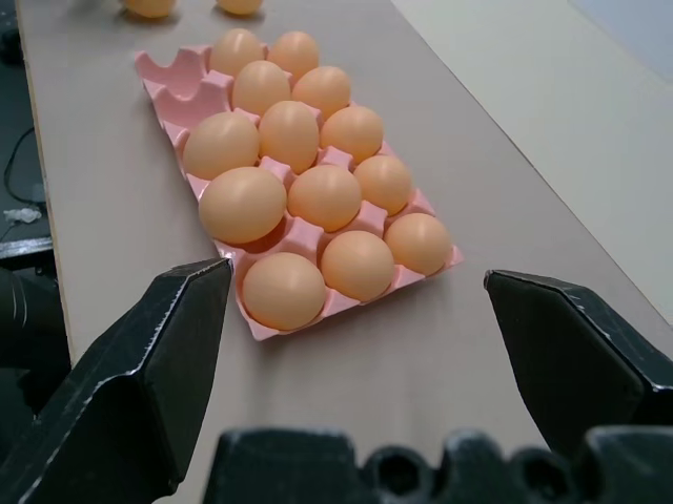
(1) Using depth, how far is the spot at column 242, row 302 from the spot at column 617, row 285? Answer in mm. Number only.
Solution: 283
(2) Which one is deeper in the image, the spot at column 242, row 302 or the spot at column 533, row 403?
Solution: spot at column 242, row 302
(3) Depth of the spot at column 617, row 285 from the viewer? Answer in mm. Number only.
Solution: 314
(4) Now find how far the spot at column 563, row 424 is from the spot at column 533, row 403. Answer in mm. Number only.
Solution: 10
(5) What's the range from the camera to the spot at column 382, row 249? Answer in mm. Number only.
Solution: 222
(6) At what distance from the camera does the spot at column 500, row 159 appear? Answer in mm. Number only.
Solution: 377
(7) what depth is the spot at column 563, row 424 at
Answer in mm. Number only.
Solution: 73
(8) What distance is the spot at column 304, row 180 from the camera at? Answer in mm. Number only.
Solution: 241
